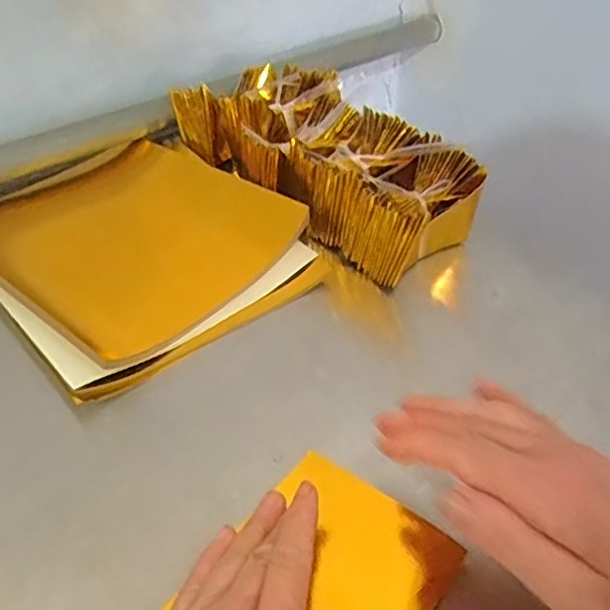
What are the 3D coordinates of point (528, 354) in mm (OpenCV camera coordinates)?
(155, 34, 437)

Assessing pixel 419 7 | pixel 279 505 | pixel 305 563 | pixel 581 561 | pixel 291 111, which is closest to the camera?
pixel 581 561

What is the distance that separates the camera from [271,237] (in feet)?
1.636

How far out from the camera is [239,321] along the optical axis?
459 millimetres

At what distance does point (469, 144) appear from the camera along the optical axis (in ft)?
2.857

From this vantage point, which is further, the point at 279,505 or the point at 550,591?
the point at 279,505

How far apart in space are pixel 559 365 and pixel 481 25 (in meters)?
0.502

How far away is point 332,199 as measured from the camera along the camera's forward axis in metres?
0.497

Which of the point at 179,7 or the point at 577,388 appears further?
the point at 179,7

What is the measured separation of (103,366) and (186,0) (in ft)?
1.334

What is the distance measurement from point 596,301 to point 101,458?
0.365m

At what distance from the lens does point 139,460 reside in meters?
0.385

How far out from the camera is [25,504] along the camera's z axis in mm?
364

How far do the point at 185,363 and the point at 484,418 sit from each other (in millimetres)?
211

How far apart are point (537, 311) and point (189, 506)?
277 mm

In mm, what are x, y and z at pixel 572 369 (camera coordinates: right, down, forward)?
(181, 44, 427)

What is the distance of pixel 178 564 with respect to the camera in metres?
0.340

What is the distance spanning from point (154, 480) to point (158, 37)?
45.5 centimetres

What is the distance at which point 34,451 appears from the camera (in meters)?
0.385

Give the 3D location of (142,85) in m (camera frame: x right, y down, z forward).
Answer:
(-0.169, -0.228, 0.654)

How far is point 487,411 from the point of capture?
1.025 feet

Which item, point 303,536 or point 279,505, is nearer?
point 303,536

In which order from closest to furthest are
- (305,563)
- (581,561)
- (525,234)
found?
(581,561)
(305,563)
(525,234)
